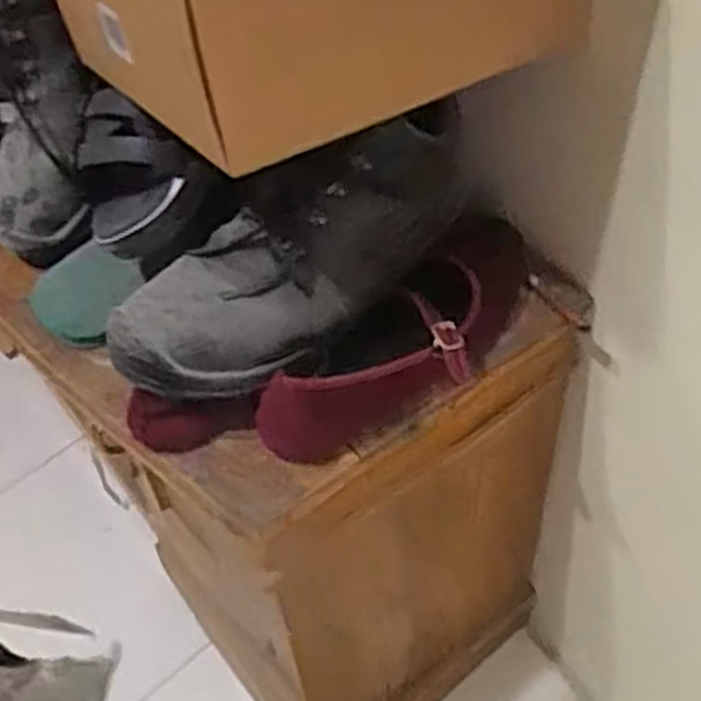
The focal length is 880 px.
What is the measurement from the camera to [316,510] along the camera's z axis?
58.5cm

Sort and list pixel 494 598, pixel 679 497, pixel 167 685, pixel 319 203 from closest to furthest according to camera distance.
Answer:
1. pixel 319 203
2. pixel 679 497
3. pixel 494 598
4. pixel 167 685

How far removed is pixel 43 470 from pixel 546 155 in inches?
34.99

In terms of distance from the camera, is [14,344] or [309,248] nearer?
[309,248]

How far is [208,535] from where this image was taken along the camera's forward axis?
0.91m

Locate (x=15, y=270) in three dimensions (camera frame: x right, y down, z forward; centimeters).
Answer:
(-25.7, -6.2, 69.1)

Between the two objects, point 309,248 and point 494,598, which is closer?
point 309,248

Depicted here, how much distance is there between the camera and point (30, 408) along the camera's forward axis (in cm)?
129.1

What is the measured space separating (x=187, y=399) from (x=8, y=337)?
199 millimetres

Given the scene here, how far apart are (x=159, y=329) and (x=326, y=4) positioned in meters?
0.21

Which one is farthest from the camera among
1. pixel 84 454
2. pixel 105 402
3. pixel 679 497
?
pixel 84 454

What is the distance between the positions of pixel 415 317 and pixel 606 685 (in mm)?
532

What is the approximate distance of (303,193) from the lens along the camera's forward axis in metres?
0.56

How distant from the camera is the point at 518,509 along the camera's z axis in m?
0.84

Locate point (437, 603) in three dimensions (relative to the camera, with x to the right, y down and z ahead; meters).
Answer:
(0.082, 0.239, 0.831)

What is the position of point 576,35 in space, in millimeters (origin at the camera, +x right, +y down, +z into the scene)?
(131, -183, 505)

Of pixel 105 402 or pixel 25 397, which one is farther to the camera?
pixel 25 397

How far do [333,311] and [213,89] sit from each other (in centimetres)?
16.2

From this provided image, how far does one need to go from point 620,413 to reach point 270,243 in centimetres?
33.3

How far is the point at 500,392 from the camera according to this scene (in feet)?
2.15

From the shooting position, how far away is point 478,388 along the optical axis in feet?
2.06

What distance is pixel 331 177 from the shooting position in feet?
1.81

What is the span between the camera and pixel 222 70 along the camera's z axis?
0.47m
